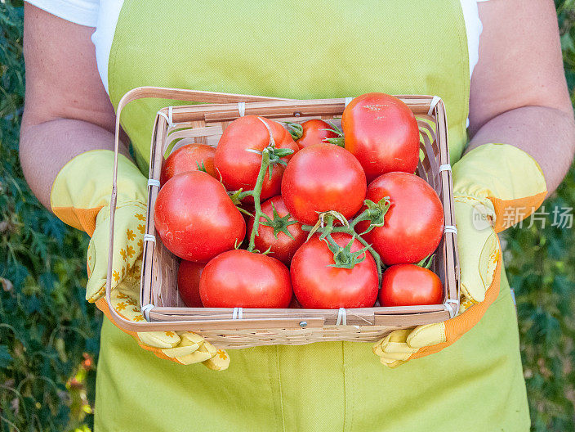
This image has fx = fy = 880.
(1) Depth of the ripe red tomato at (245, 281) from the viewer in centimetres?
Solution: 69.5 cm
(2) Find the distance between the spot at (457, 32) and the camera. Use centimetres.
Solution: 81.8 cm
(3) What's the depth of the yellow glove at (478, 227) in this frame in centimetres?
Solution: 77.4 cm
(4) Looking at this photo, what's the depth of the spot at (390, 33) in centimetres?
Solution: 80.4 cm
